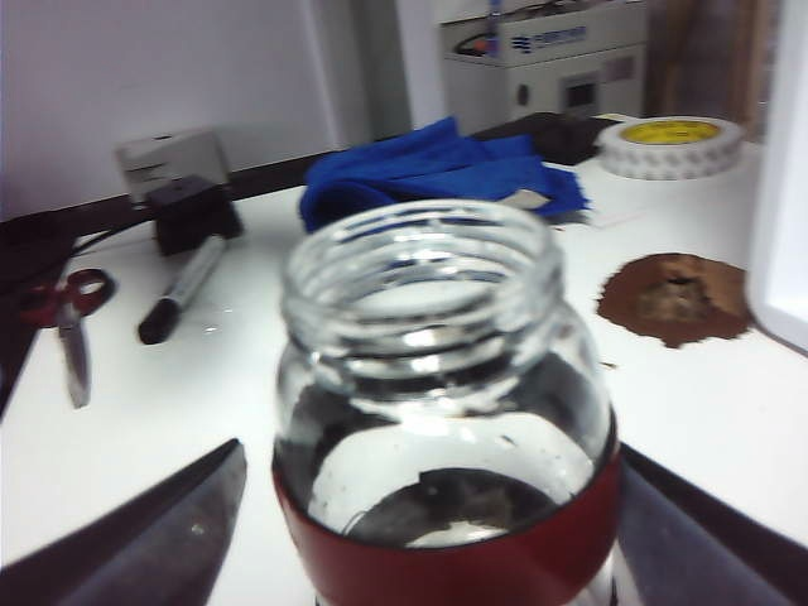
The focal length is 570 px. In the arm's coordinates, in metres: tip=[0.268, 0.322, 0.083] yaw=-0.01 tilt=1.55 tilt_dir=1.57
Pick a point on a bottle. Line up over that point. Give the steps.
Bottle: pixel (431, 501)
Going straight down, the gripper lands at: (357, 525)
Offset right in the image ≈ 0.013 m
Offset up in the image ≈ -0.005 m, after correcting for the viewing angle (in raw pixels, the point is above the landing spot)
Image right, in the arm's axes = (cos(yaw), sin(yaw)) = (cos(-0.01), sin(-0.01)) = (1.000, -0.010)
Image up, in the arm's axes = (-sin(yaw), cos(yaw)) = (0.010, 1.000)
Move = offset right × image right + offset up × image up = 0.013 × (1.000, -0.010) + (-0.005) × (0.010, 1.000) = (0.013, -0.005) m
Target = tip + move = (0.268, 0.322) + (0.013, -0.005) = (0.281, 0.317) m
Length of the move = √(0.013² + (-0.005)²) = 0.014 m
Lined up already (within 0.02 m)? 0.014 < 0.02, so yes
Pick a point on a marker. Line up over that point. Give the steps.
Marker: pixel (160, 321)
Going straight down, the gripper lands at: (357, 525)
Offset right in the image ≈ -0.154 m
Offset up in the image ≈ 0.219 m
Image right, in the arm's axes = (cos(yaw), sin(yaw)) = (cos(-0.01), sin(-0.01)) = (1.000, -0.010)
Image up, in the arm's axes = (-sin(yaw), cos(yaw)) = (0.010, 1.000)
Move = offset right × image right + offset up × image up = -0.154 × (1.000, -0.010) + 0.219 × (0.010, 1.000) = (-0.152, 0.221) m
Target = tip + move = (0.268, 0.322) + (-0.152, 0.221) = (0.116, 0.543) m
Length of the move = √((-0.152)² + 0.221²) = 0.268 m
Lined up already (within 0.02 m)? 0.268 ≥ 0.02, so no
